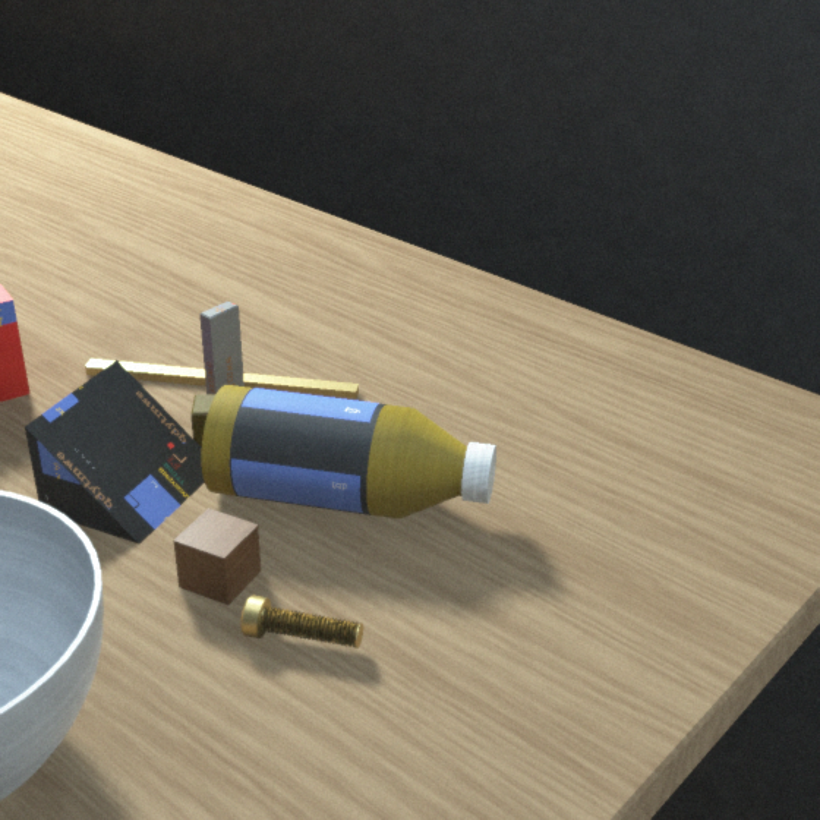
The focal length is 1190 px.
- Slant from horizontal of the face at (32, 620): 57 deg
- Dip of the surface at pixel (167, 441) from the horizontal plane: 40 deg
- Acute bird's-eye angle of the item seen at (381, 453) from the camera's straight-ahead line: 78 deg
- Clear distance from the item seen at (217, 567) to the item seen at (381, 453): 3 cm
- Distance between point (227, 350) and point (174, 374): 5 cm
